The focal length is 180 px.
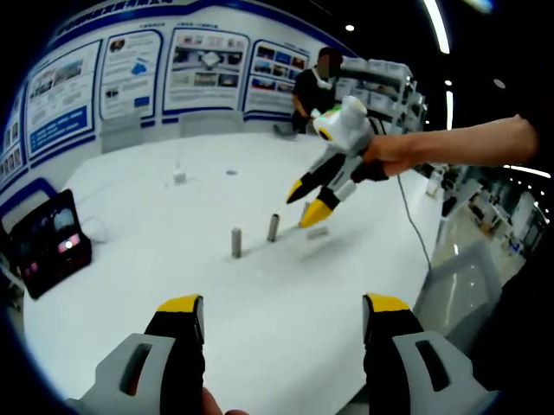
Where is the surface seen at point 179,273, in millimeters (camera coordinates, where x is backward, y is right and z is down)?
(-243, -156, 96)

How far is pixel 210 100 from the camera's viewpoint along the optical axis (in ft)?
5.696

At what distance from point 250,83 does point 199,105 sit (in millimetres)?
701

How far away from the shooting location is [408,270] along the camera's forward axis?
0.320 m

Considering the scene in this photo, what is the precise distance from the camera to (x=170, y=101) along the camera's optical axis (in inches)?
56.98

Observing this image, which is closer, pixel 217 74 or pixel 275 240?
pixel 275 240

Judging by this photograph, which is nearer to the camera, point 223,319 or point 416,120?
point 223,319

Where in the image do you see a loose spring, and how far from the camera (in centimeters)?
(318, 232), 37.6 centimeters

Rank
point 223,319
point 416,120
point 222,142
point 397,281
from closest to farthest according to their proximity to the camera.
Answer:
1. point 223,319
2. point 397,281
3. point 222,142
4. point 416,120

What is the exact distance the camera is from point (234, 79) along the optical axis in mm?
1725

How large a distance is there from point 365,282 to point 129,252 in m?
0.431

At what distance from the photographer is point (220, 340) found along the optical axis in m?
0.176

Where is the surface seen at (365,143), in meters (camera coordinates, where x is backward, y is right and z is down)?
(-0.230, 0.123, -0.099)

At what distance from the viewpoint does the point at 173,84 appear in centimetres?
134.8

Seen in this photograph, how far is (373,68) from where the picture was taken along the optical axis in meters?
1.710

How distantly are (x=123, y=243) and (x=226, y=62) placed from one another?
87.12 inches

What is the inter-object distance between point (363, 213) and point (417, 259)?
0.208m

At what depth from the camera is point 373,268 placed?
0.317 meters
